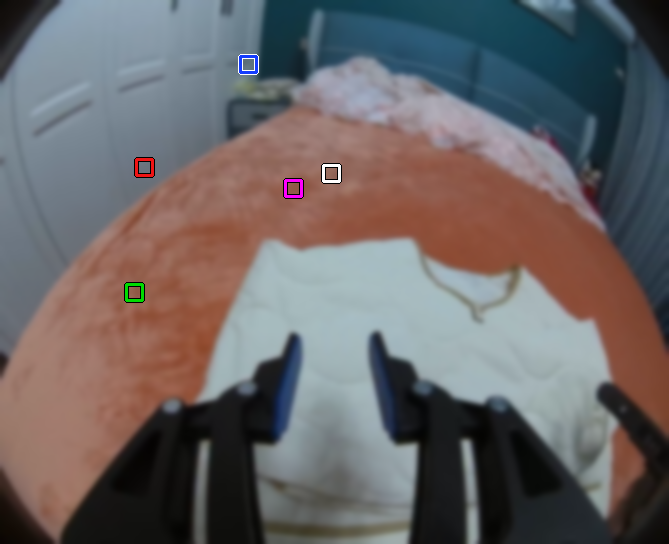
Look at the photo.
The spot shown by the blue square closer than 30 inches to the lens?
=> No.
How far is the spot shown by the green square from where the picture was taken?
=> Approx. 9.3 inches.
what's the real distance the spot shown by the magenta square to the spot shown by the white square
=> Approx. 4.5 inches.
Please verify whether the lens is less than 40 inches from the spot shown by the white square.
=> Yes.
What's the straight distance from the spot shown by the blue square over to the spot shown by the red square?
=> Approx. 40.7 inches.
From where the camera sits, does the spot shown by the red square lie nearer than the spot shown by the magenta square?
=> No.
